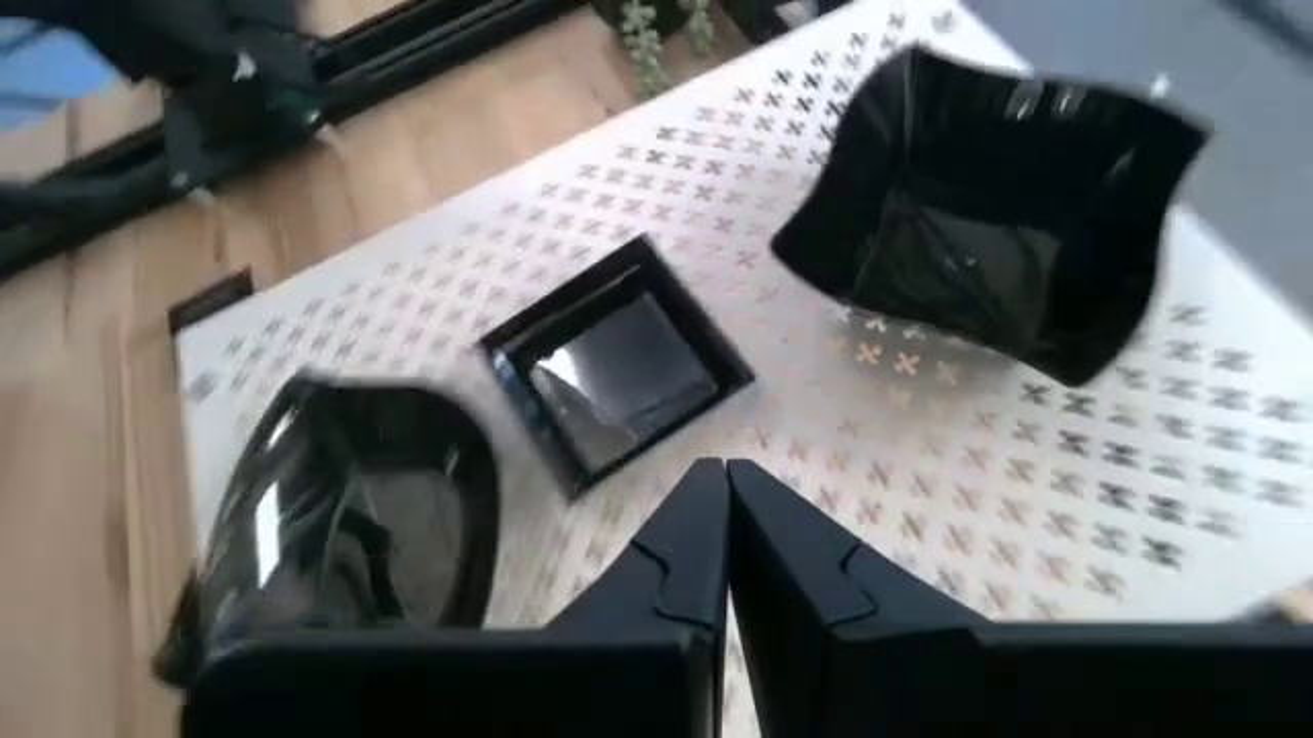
1. Ignoring horizontal offset, is the deep square bowl seen at (987, 185) down or up from the flat little square dish seen at (614, 384) in the frame?
up
2. right or left: where does the flat little square dish seen at (614, 384) have to go to get to the deep square bowl seen at (987, 185)?
right
3. Would the deep square bowl seen at (987, 185) be narrow enough for fingers opened to 20 cm? Return a boolean.
true
